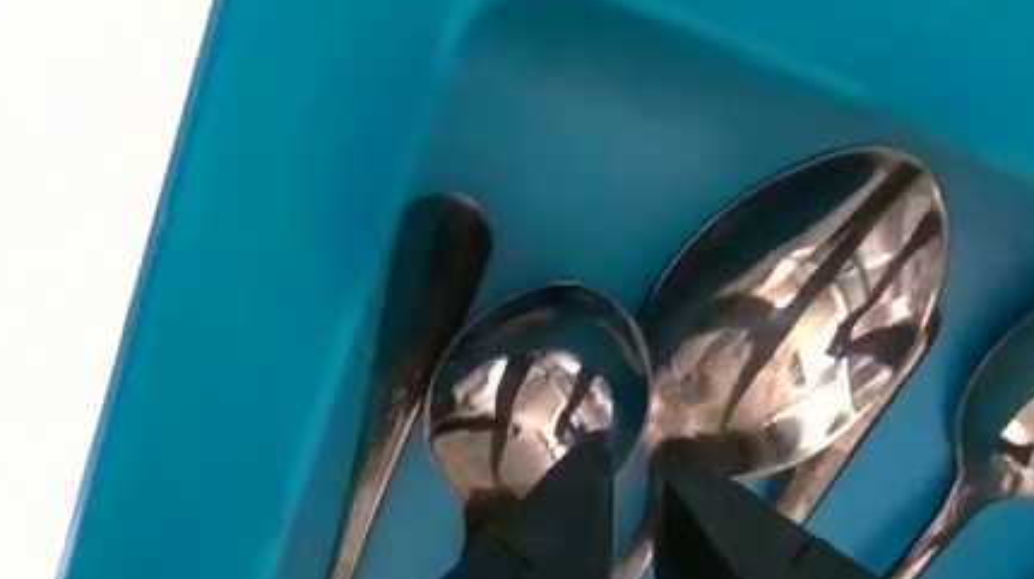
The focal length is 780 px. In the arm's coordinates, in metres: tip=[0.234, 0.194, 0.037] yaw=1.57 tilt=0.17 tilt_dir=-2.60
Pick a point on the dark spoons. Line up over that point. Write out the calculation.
Dark spoons: at (787, 361)
Spot straight below the gripper: (631, 439)
Error right in the image ≈ 0.023 m
Error up in the image ≈ 0.013 m
Image right, in the arm's axes = (cos(yaw), sin(yaw)) = (cos(1.57), sin(1.57)) = (0.001, 1.000)
Image up, in the arm's axes = (-sin(yaw), cos(yaw)) = (-1.000, 0.001)
Move = error right * image right + error up * image up = 0.023 * (0.001, 1.000) + 0.013 * (-1.000, 0.001) = (-0.013, 0.023) m
Goal = tip + move = (0.234, 0.194) + (-0.013, 0.023) = (0.221, 0.217) m
Distance to move = sqrt((-0.013)^2 + 0.023^2) = 0.026 m
Lined up already (within 0.02 m)? 0.026 >= 0.02, so no
